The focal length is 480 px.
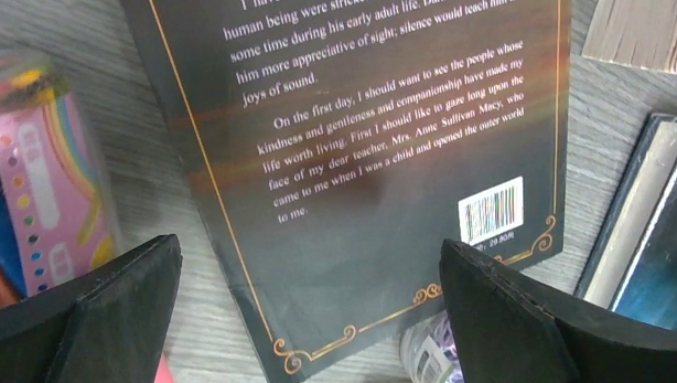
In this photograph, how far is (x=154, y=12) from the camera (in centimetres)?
12.7

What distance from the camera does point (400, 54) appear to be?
159mm

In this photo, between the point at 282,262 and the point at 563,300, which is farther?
the point at 282,262

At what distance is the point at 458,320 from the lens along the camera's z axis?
0.13 m

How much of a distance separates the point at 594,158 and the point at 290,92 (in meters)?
0.15

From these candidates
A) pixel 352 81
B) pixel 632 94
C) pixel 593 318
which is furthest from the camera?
pixel 632 94

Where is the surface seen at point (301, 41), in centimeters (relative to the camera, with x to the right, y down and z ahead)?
(-1.1, -4.6, 14.5)

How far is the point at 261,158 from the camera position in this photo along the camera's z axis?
0.502 feet

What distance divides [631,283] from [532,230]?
0.07m

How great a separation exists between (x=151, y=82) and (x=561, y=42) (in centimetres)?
14.5

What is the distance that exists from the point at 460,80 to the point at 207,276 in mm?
116

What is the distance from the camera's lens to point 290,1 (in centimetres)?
13.9

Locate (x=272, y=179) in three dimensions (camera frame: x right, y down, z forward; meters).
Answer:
(-0.022, -0.004, 0.157)

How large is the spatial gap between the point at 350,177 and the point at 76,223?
8.8 cm

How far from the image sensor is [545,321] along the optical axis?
0.277ft

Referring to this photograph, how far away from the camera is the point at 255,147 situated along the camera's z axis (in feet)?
0.49

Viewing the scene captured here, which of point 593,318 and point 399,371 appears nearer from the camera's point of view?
point 593,318

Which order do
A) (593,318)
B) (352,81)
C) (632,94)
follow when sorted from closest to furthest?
(593,318)
(352,81)
(632,94)

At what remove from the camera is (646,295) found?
242 mm

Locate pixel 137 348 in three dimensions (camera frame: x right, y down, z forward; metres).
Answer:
(-0.048, 0.038, 0.112)

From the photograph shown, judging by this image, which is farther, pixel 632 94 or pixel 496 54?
pixel 632 94

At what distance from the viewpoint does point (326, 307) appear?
186mm

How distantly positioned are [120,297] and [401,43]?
0.11 meters
